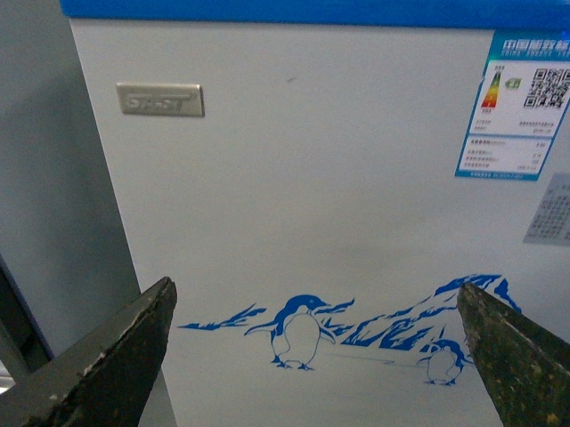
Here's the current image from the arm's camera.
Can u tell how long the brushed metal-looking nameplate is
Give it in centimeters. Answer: About 7.1 cm
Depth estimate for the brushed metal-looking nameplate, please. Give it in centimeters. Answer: About 28.3 cm
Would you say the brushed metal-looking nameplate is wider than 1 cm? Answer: Yes
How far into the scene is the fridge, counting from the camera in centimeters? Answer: About 31.2 cm
